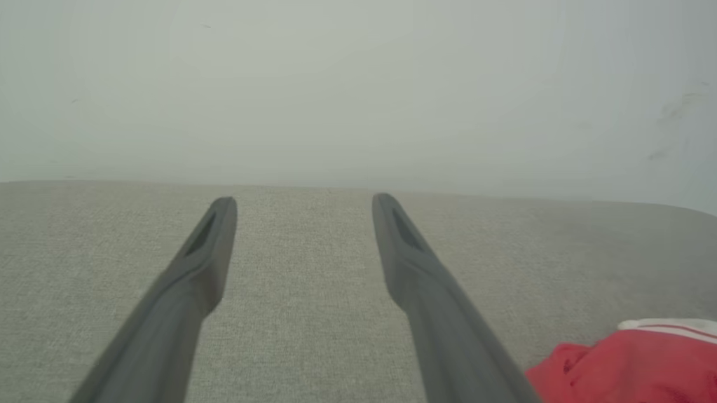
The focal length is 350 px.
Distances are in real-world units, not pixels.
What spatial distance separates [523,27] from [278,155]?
434mm

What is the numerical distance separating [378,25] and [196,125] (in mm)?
318

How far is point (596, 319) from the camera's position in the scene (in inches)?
11.60

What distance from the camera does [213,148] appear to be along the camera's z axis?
0.54m

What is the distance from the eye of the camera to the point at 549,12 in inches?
20.87

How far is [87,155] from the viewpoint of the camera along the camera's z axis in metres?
0.51

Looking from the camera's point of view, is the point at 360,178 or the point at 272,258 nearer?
the point at 272,258

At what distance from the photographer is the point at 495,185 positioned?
2.240ft

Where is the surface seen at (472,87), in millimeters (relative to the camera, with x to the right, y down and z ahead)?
(185, -185, 570)

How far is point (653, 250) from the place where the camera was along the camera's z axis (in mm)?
411

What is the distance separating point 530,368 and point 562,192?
0.57 metres

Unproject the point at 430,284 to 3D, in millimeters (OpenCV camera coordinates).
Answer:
(15, 18, 76)

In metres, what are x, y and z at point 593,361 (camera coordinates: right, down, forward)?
(0.130, 0.088, 0.204)

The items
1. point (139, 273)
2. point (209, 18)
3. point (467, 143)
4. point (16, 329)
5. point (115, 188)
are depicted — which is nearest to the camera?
point (16, 329)

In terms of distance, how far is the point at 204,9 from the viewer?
43.5 centimetres

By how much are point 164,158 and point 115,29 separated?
0.20m

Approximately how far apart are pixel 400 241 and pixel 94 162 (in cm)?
62.2

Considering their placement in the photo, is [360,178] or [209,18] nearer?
[209,18]

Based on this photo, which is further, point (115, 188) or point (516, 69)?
point (516, 69)

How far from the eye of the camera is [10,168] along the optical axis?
0.50 m

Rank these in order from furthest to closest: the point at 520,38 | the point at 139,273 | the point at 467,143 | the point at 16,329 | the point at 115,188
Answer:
the point at 467,143 → the point at 520,38 → the point at 115,188 → the point at 139,273 → the point at 16,329

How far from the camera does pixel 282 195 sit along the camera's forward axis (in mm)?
395

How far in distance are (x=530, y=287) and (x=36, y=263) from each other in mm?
414
